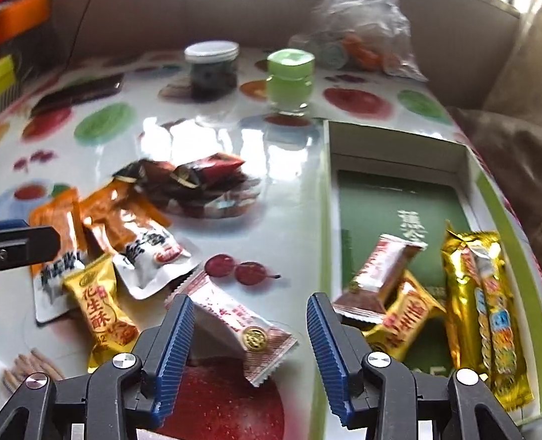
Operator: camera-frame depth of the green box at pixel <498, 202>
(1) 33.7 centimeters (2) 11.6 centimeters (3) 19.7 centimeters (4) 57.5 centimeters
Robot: 3
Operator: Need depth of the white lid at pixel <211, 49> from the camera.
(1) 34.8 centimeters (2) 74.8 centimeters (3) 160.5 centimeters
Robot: 1
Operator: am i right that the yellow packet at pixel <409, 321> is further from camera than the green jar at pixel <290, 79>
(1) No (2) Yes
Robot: 1
